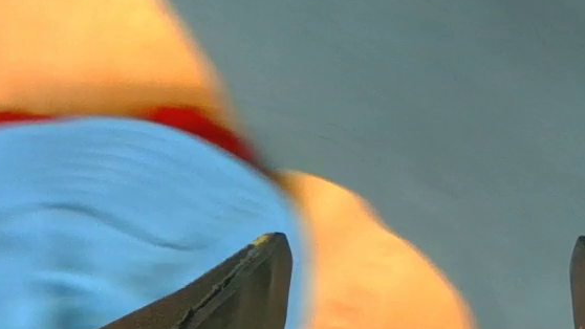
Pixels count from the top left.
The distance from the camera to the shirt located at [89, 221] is 34.2 cm.
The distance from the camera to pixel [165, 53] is 38.2 cm.
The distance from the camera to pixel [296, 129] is 34.7 cm.
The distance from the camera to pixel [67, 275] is 33.3 cm.
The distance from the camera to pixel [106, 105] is 42.3 cm.
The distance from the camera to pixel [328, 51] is 32.1 cm.
